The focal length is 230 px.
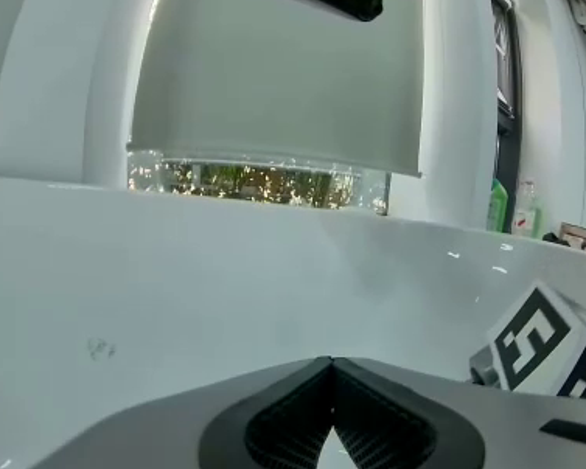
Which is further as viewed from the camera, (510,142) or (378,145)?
(510,142)

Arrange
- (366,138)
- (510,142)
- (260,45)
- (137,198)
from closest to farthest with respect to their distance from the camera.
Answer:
(137,198), (260,45), (366,138), (510,142)

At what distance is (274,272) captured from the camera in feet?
1.002

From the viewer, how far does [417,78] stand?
564mm

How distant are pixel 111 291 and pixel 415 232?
1.355ft

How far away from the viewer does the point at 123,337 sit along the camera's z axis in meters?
0.263

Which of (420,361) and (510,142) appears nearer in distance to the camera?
(420,361)

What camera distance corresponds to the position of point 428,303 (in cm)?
30.1

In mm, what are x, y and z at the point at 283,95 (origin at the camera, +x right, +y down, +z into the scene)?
(-27, -315, 497)

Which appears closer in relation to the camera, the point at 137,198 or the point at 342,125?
the point at 137,198

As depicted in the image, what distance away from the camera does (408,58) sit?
1.787ft

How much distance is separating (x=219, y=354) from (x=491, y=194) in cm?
82.2

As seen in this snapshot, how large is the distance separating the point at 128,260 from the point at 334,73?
22.59 inches

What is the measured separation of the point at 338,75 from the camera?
1.687 ft

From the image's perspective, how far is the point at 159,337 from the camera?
27.6 centimetres

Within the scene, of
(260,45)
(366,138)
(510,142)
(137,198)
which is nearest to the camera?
(137,198)

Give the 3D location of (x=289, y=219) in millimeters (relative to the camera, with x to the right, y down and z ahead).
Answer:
(-4, -19, 303)

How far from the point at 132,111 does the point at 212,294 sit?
43.1cm

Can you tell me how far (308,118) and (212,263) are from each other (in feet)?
1.330

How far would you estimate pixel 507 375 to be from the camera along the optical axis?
9.8 centimetres

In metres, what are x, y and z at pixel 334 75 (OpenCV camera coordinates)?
(0.092, -0.393, 0.512)

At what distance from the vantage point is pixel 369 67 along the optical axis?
1.726 ft

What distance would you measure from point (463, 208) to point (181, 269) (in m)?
0.640
